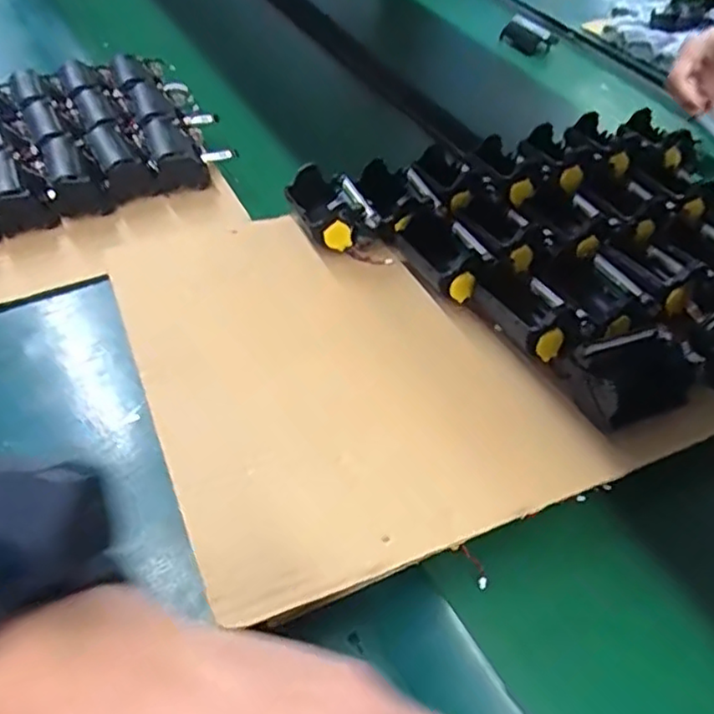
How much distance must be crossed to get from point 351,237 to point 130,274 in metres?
0.17

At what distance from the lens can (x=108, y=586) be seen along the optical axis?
8.63 inches

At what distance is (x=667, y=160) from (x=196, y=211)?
41.2 cm

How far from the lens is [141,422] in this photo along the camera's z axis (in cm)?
43.0

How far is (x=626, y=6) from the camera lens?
3.051 ft

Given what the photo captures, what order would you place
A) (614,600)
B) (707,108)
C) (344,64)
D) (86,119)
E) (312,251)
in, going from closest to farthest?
(614,600) < (312,251) < (86,119) < (707,108) < (344,64)

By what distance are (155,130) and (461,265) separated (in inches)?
12.76

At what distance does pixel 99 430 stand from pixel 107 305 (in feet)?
0.36

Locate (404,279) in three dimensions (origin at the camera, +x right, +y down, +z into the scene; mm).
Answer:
(35, -57, 472)

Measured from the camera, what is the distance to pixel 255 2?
1.10 meters

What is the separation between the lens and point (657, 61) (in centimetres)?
83.7

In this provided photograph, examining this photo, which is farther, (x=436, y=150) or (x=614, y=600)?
(x=436, y=150)

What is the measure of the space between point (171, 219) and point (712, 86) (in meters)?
0.60

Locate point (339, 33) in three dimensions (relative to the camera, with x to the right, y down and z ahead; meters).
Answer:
(-0.030, -0.568, 1.127)

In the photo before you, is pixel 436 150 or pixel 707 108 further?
pixel 707 108

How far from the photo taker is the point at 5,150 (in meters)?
0.55

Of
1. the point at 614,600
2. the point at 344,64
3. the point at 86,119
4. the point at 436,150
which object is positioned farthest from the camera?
the point at 344,64

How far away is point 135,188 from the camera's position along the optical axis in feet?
1.85

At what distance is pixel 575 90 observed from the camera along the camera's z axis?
36.59 inches

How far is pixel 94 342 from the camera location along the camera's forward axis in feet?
1.55

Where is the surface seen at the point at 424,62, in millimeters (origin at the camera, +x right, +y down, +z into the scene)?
(117, -513, 1118)

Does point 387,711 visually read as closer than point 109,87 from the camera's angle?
Yes

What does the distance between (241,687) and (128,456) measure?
0.817ft
